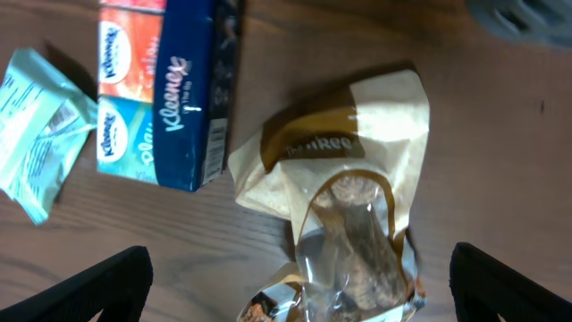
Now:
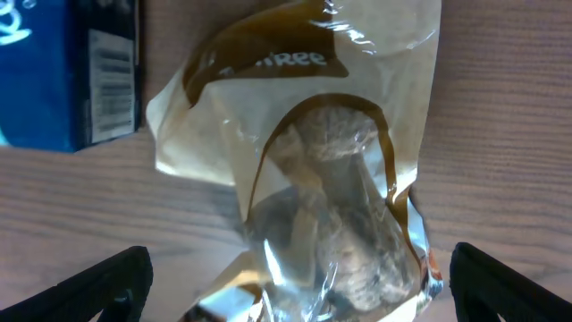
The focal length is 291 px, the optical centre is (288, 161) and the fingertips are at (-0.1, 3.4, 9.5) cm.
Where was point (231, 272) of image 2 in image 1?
[282, 274]
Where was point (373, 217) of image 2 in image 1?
[375, 247]
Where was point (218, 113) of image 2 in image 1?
[284, 179]
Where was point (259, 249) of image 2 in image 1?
[302, 263]
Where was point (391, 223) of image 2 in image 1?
[390, 253]
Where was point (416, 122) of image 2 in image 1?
[411, 186]
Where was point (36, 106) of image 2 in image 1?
[178, 165]
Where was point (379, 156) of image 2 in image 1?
[384, 207]
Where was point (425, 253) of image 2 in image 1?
[413, 277]
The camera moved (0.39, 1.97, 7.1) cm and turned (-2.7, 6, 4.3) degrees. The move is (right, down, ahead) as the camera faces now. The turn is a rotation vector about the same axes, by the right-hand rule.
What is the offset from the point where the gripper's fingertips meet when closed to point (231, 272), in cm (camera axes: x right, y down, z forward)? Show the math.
Match in image 1: (282, 274)
Lens distortion: small
With the camera's turn undone = (282, 274) rotated by (2.7, -6, -4.3) degrees = (260, 260)
Parallax in x = 260 - 231 = 29 px
Pixels from centre = 260 - 288 = -28 px
Depth = (focal length * move right - pixels from centre * move ahead) / parallax = (291 * 0.39 - (-28) * 7.1) / 29 = (113.49 - (-198.8)) / 29 = 312.29 / 29 = 10.8 cm
Right of the camera = (x - centre x) * depth / focal length = (231 - 288) * 10.8 / 291 = -2.1 cm
Down from the camera = (y - centre y) * depth / focal length = (272 - 161) * 10.8 / 291 = 4.1 cm
From the fingertips = (right, down, depth) - fingertips = (-2.1, 4.1, 10.8) - (-0.1, 3.4, 9.5) = (-2.0, 0.7, 1.3) cm
If I closed now, would that point be between the fingertips? maybe
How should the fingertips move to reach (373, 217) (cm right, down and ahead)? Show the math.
Match in image 1: (375, 247)
Lens distortion: small
With the camera's turn undone = (375, 247) rotated by (2.7, -6, -4.3) degrees = (347, 225)
Parallax in x = 347 - 373 = -26 px
Pixels from centre = 347 - 288 = 59 px
Depth = (focal length * move right - pixels from centre * move ahead) / parallax = (291 * 0.39 - 59 * 7.1) / (-26) = (113.49 - 418.9) / (-26) = -305.41 / (-26) = 11.7 cm
Right of the camera = (x - centre x) * depth / focal length = (373 - 288) * 11.7 / 291 = 3.4 cm
Down from the camera = (y - centre y) * depth / focal length = (217 - 161) * 11.7 / 291 = 2.3 cm
From the fingertips = (right, down, depth) - fingertips = (3.4, 2.3, 11.7) - (-0.1, 3.4, 9.5) = (3.5, -1.1, 2.2) cm
If I closed now, would that point be between the fingertips? no
